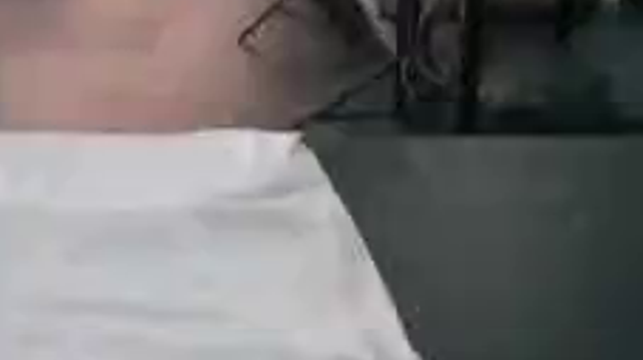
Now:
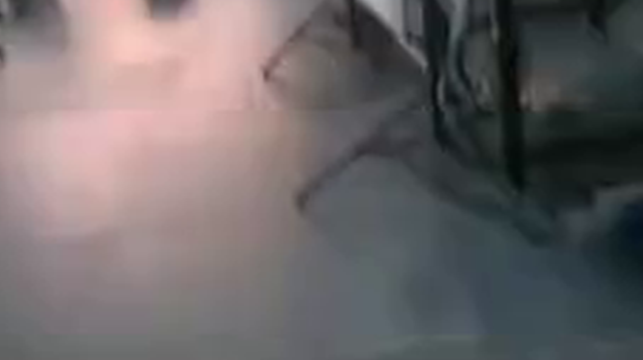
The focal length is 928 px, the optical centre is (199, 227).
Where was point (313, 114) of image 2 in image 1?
[281, 80]
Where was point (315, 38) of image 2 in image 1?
[293, 11]
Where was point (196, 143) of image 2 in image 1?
[166, 95]
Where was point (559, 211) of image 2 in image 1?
hidden
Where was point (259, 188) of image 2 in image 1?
hidden
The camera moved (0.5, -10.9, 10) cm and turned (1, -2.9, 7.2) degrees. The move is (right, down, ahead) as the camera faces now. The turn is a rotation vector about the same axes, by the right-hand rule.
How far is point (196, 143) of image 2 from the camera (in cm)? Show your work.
Match in image 1: (166, 95)
Lens distortion: small
Without the rotation = (166, 95) rotated by (-1, 2.9, -7.2) degrees = (198, 114)
Disparity in y = 114 − 143 = -29 px
Pixels from centre = 114 − 227 = -113 px
Depth = (focal length × move down − pixels from centre × move ahead) / disparity = (928 × (-10.9) − (-113) × 10) / (-29) = (-10115.2 − (-1130)) / (-29) = -8985.2 / (-29) = 309.8 cm
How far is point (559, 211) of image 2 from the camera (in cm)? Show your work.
Match in image 1: hidden, so can't triangulate
Estimated depth ≈ 212.0 cm
